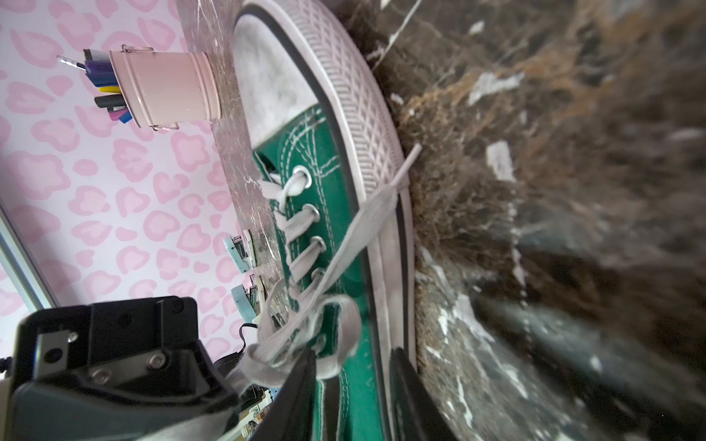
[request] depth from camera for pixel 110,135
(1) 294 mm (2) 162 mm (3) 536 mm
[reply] 3
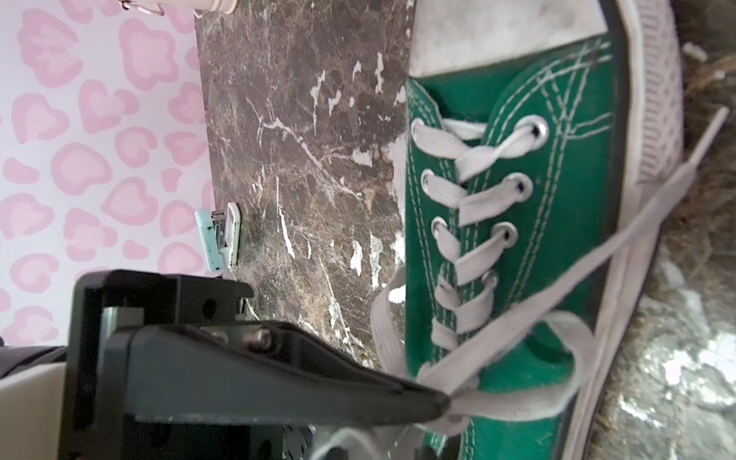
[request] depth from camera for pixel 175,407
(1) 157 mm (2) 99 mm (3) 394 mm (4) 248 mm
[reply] 2
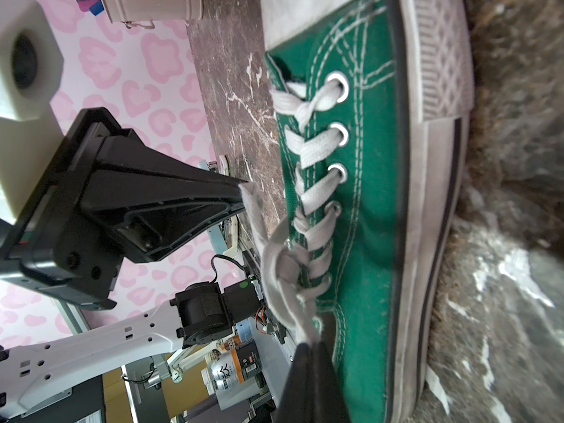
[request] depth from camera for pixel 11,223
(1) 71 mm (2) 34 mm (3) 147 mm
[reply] 3
